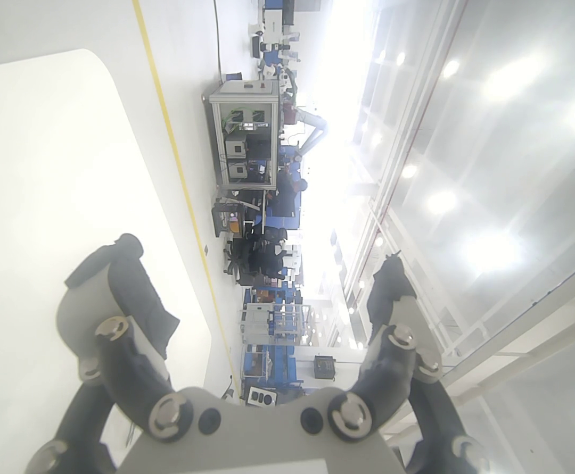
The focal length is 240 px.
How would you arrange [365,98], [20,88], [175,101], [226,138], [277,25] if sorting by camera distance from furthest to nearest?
[365,98]
[277,25]
[226,138]
[175,101]
[20,88]

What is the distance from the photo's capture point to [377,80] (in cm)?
701.2

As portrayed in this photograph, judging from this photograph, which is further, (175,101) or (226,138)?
(226,138)

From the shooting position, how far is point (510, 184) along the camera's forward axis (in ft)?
12.954

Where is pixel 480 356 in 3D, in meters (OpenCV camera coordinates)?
(3.088, 1.943, 4.010)

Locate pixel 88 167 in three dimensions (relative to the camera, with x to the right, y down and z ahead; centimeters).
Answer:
(-28.8, -10.0, 32.4)

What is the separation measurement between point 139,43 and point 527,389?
6.148 meters

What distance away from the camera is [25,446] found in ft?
0.719

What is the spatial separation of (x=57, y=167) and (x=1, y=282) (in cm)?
14.8

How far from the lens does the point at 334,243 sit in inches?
299.14

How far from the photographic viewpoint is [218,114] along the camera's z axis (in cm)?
306.4

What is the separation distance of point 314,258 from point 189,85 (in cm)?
569.0

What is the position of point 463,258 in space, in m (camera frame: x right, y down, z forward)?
(3.206, 0.415, 4.669)

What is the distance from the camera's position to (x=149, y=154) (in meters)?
1.727

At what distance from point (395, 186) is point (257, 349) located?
17.689 ft

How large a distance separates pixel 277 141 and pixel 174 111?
1594mm

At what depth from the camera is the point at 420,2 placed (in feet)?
19.088

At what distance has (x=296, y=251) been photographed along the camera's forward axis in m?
5.239

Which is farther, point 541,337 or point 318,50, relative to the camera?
point 318,50

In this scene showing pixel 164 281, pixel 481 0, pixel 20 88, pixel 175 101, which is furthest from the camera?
pixel 481 0

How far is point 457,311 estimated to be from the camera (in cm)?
477.8

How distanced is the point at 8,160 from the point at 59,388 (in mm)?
271

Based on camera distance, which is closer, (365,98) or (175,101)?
(175,101)
